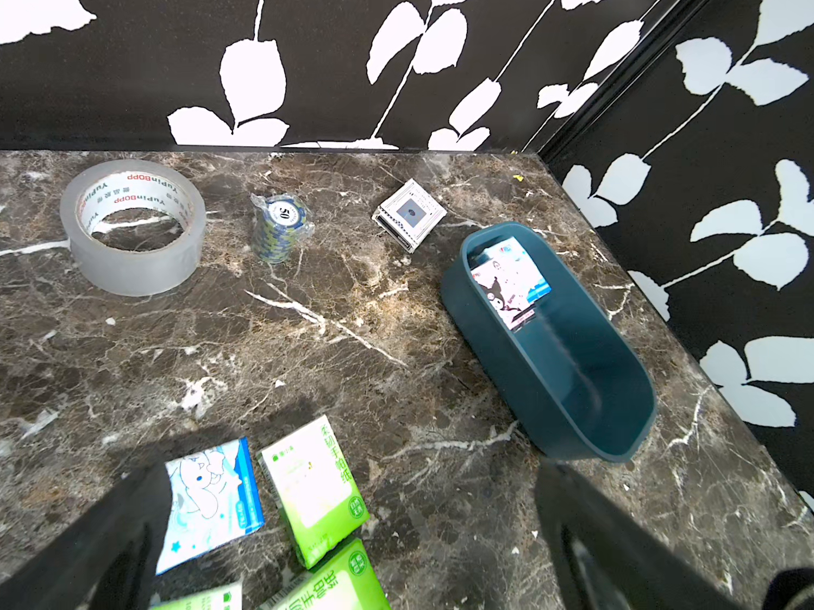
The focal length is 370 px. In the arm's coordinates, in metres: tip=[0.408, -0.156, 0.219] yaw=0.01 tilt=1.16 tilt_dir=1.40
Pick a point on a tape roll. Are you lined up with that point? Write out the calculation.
Tape roll: at (117, 185)
Spot straight below the gripper: (250, 536)
Error right in the image ≈ -0.153 m
Error up in the image ≈ 0.225 m
Image right, in the arm's axes = (cos(yaw), sin(yaw)) = (cos(0.01), sin(0.01)) = (1.000, 0.010)
Image up, in the arm's axes = (-sin(yaw), cos(yaw)) = (-0.010, 1.000)
Move = error right × image right + error up × image up = -0.153 × (1.000, 0.010) + 0.225 × (-0.010, 1.000) = (-0.155, 0.223) m
New position = tip + move = (0.408, -0.156) + (-0.155, 0.223) = (0.253, 0.067) m
Length of the move = √((-0.155)² + 0.223²) = 0.272 m
Lined up (within 0.02 m)? 0.272 ≥ 0.02, so no
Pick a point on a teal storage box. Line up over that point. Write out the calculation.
Teal storage box: at (562, 366)
Spot straight below the gripper: (250, 536)
Error right in the image ≈ 0.356 m
Error up in the image ≈ 0.176 m
Image right, in the arm's axes = (cos(yaw), sin(yaw)) = (cos(0.01), sin(0.01)) = (1.000, 0.010)
Image up, in the arm's axes = (-sin(yaw), cos(yaw)) = (-0.010, 1.000)
Move = error right × image right + error up × image up = 0.356 × (1.000, 0.010) + 0.176 × (-0.010, 1.000) = (0.354, 0.180) m
New position = tip + move = (0.408, -0.156) + (0.354, 0.180) = (0.762, 0.024) m
Length of the move = √(0.354² + 0.180²) = 0.397 m
Lined up to begin with (within 0.02 m)? 0.397 ≥ 0.02, so no
